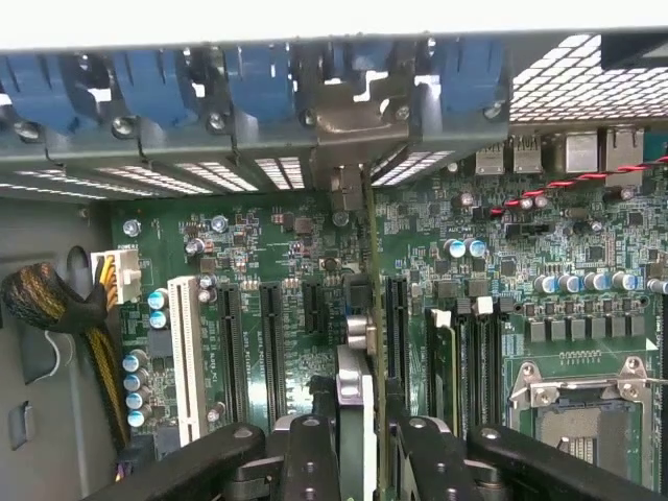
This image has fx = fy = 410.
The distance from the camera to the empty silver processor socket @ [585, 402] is 21.1 cm.
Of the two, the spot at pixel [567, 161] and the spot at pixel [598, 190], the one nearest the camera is the spot at pixel [567, 161].
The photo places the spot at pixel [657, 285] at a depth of 20.7 cm.
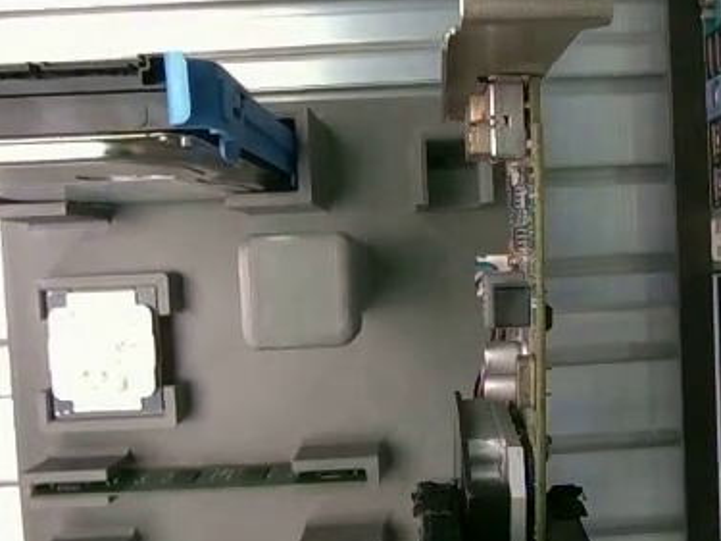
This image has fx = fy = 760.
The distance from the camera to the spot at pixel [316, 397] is 33.7 cm.
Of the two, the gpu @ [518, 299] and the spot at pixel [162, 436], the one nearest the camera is the gpu @ [518, 299].
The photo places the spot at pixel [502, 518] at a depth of 13.3 cm.
